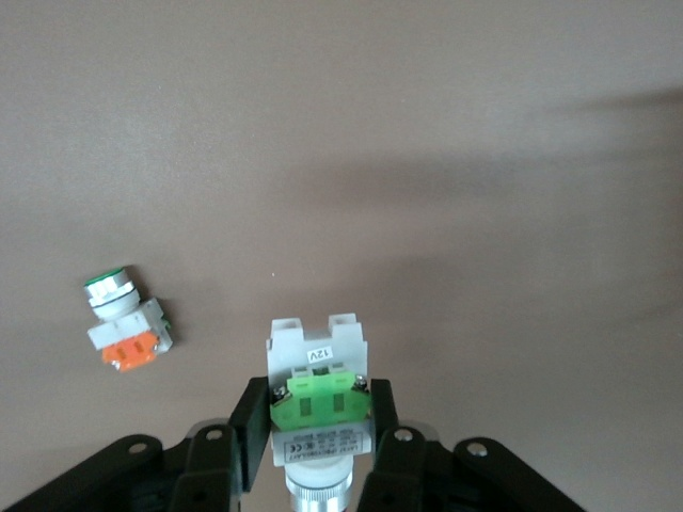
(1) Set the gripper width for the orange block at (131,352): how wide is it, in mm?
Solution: 19 mm.
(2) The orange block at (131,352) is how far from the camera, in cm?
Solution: 26.4 cm.
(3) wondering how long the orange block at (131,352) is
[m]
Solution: 0.034 m.
